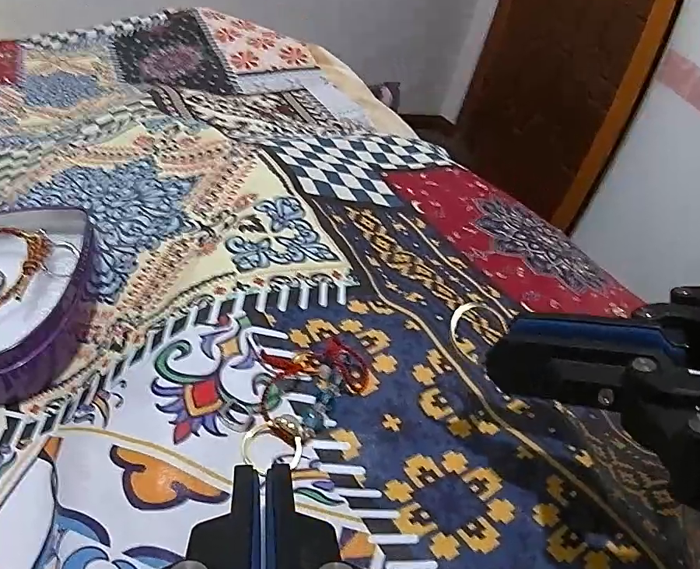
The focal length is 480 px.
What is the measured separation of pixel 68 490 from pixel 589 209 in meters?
1.343

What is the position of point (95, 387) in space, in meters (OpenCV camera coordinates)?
(-0.101, 0.039, 0.169)

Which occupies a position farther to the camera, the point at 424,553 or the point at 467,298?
the point at 467,298

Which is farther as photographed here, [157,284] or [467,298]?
[467,298]

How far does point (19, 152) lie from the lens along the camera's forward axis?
0.369 metres

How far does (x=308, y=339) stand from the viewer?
0.617 ft

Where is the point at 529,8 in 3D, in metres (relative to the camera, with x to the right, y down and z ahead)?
(0.800, -1.179, 1.688)

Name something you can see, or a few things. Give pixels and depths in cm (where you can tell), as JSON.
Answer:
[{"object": "bedspread", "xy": [458, 480], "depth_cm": 14.7}, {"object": "wooden door", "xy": [591, 15], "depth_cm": 146.6}, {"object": "gold ring", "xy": [273, 444]}, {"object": "purple heart-shaped tin", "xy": [6, 317], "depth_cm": 16.3}]

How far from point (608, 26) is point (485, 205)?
5.504 feet

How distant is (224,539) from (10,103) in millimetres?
572

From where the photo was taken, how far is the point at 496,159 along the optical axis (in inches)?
78.78

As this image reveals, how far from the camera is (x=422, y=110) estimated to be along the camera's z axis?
2.176m

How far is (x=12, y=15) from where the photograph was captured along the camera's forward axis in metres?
0.902

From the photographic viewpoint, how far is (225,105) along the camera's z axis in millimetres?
436

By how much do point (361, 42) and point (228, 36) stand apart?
124.0cm

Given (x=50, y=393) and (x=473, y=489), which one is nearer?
(x=473, y=489)

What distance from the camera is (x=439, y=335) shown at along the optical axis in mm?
202

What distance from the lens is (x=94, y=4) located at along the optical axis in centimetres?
104.4
